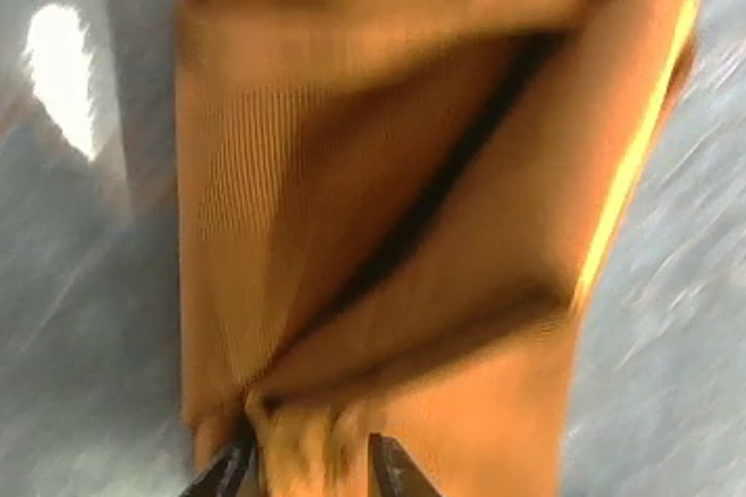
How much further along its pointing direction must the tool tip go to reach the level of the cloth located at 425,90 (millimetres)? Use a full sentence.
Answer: Measured along the approach axis, the fingertips are short of the cloth located at 425,90 by 42 mm.
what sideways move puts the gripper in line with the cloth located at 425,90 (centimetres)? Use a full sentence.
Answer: With respect to the gripper tips, the lateral displacement of the cloth located at 425,90 is 2.0 cm right.
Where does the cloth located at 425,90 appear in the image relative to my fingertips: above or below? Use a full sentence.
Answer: The cloth located at 425,90 appears above the fingertips in the image.
